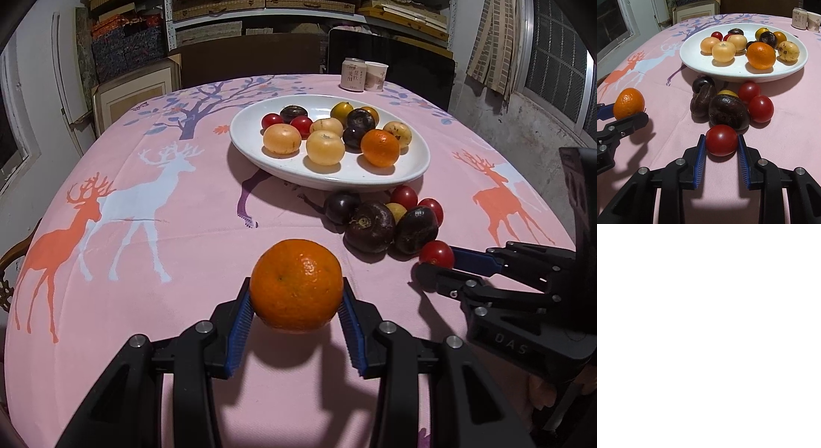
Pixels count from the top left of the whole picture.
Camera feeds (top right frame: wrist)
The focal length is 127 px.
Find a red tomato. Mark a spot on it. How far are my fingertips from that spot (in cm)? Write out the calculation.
Where the fingertips would meet: pixel (723, 141), depth: about 12.9 cm
Red tomato: pixel (722, 139), depth: about 10.9 cm
Forward = object depth - fingertip depth = 10.9 - 12.9 = -2.0 cm
Right of the fingertips: about -0.1 cm
Down from the fingertips: about -0.7 cm
Total distance = sqrt(forward^2 + right^2 + down^2) = sqrt((-2.0)^2 + (-0.1)^2 + (-0.7)^2) = 2.1 cm
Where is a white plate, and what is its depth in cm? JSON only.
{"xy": [742, 76], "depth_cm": 14.7}
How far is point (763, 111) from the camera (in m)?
0.129
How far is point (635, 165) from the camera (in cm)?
12.1
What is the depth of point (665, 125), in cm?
15.9
